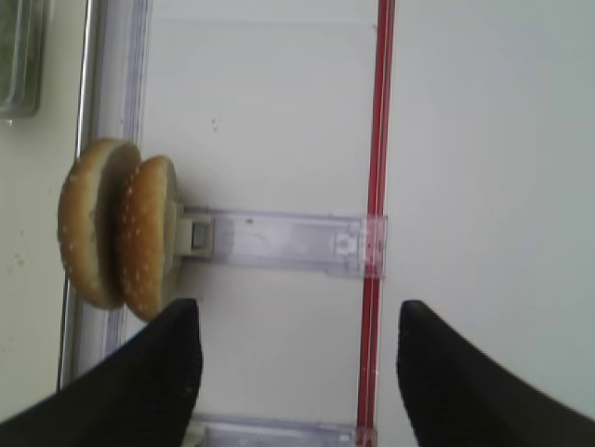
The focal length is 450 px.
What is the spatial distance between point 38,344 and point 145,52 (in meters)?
0.203

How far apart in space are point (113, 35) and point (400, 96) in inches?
7.61

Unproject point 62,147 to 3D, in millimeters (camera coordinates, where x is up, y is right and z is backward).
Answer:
(41, -157, -303)

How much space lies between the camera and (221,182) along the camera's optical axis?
0.973 feet

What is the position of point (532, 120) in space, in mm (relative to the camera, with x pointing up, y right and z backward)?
(56, 145, -286)

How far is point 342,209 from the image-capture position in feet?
0.954

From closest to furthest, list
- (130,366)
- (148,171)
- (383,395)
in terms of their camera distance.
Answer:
1. (130,366)
2. (148,171)
3. (383,395)

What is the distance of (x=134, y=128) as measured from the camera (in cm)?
30.1

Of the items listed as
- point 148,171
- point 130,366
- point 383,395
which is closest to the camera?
point 130,366

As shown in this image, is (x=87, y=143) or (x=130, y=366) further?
(x=87, y=143)

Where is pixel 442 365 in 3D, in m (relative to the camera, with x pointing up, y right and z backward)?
(-0.030, 0.027, -0.088)

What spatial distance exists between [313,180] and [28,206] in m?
0.189

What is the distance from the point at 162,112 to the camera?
0.987ft

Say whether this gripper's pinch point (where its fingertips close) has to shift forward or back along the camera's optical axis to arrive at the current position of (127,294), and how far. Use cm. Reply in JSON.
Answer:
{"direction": "forward", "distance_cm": 10.8}

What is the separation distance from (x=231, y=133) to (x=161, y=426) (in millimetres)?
227

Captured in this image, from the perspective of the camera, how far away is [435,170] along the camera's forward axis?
0.947ft

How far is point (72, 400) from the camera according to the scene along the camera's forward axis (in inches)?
2.88

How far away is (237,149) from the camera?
297 mm

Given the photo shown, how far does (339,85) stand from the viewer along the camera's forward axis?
0.294 m

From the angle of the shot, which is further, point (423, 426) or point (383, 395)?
point (383, 395)

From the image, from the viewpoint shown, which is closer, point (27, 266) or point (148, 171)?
point (148, 171)

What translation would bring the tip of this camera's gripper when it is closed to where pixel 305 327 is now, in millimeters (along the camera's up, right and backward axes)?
(-42, 4, -170)

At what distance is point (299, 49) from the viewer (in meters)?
0.297

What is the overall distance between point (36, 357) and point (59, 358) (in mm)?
16

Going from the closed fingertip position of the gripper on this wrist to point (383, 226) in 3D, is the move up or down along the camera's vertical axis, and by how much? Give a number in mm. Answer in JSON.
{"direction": "up", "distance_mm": 22}

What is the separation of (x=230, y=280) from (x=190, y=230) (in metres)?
0.054

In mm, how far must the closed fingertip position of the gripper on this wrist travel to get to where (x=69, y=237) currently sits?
139
